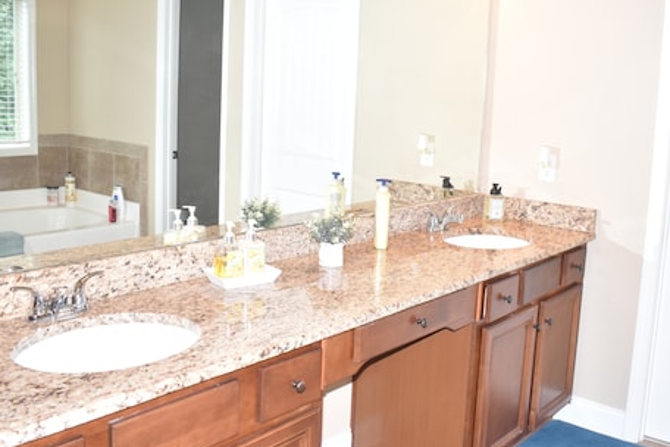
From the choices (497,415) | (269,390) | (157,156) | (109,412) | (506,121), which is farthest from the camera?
(506,121)

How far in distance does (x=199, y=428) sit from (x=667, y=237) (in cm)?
227

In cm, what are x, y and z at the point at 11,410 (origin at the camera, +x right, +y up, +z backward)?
(-57, -33, -136)

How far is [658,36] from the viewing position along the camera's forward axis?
2.97m

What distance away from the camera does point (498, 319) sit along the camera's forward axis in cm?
270

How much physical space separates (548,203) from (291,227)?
4.50 ft

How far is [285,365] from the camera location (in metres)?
1.79

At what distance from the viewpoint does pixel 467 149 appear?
3.45 meters

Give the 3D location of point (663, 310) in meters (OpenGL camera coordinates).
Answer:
(1.40, -0.37, -3.17)

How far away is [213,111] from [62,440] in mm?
1187

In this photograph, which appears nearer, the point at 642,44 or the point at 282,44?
the point at 282,44

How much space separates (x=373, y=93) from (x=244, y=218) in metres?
0.81

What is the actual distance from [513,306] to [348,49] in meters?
1.12

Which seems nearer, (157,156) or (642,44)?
(157,156)

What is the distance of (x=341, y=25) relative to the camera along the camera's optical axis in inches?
106

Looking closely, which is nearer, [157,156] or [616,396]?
[157,156]

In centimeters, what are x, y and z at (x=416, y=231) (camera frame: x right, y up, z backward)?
(35, -3, -320)

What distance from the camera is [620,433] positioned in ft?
10.7

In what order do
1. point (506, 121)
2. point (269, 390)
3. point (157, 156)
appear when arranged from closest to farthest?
point (269, 390) → point (157, 156) → point (506, 121)

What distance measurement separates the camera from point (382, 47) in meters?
2.90

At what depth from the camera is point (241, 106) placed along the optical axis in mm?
2398

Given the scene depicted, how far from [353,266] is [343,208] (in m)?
0.35

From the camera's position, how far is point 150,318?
1.89 meters
